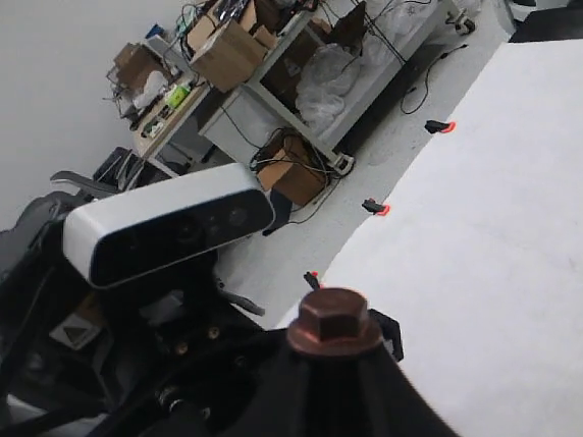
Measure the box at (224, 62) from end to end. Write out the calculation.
Actual size ≈ 28.7 cm
Edge pixels: (209, 81), (249, 34)
Size in the image = sqrt((249 - 209)^2 + (81 - 34)^2) = 62 px
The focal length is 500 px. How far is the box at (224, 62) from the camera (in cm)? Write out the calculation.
Distance = focal length * actual size / size in the image = 500 * 28.7 / 62 = 231.5 cm
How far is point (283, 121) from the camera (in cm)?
269.5
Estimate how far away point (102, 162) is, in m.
4.02
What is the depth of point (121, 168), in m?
3.87
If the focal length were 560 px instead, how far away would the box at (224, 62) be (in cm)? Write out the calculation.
Distance = focal length * actual size / size in the image = 560 * 28.7 / 62 = 259.2 cm
